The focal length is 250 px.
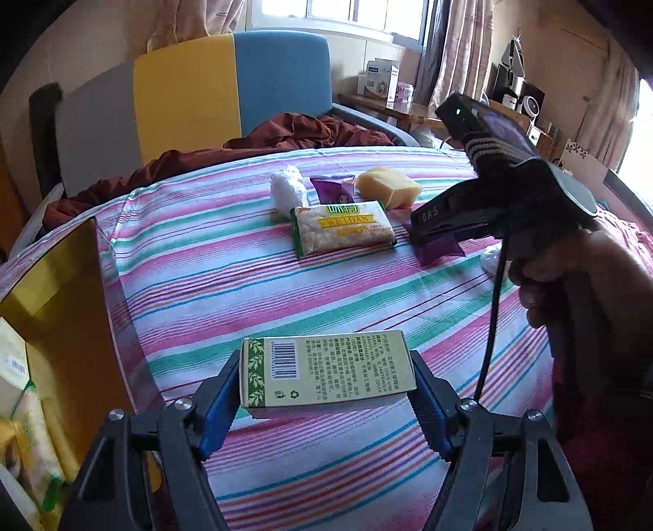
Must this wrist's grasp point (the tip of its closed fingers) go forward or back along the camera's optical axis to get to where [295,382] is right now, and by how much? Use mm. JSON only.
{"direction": "back", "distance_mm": 46}

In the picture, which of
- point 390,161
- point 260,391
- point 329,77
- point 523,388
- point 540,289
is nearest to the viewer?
point 260,391

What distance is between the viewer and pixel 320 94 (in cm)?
77.2

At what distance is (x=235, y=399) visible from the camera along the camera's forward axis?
0.090 metres

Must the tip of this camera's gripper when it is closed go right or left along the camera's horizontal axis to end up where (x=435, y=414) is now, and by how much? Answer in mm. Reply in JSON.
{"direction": "right", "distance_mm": 37}

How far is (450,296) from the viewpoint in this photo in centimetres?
21.4

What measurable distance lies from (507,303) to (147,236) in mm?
411

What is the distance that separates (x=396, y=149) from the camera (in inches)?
18.88

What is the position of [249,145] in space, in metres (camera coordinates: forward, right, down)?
(0.493, -0.172, -0.323)

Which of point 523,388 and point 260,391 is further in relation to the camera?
point 523,388

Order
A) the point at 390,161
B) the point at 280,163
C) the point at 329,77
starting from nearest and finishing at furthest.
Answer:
the point at 280,163 → the point at 390,161 → the point at 329,77

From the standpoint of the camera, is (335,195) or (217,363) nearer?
(217,363)

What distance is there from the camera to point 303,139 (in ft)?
1.818

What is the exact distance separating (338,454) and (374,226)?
0.666ft

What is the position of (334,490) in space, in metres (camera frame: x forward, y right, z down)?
(0.107, 0.005, 0.116)

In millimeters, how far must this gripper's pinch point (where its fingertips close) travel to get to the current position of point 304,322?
58

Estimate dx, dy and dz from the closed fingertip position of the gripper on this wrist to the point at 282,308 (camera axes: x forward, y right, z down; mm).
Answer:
(62, -33, -17)

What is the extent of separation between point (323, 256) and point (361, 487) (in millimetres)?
193

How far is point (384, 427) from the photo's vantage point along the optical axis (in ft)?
0.445

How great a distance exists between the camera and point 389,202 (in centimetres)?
28.8

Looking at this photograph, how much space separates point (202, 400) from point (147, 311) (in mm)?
150

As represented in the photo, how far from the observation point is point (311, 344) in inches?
3.72

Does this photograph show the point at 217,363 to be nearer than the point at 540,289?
No

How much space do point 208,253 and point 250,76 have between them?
818mm

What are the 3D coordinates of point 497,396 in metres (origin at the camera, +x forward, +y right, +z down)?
(0.147, 0.134, 0.086)

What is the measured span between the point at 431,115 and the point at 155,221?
117.6cm

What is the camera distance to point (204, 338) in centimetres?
16.7
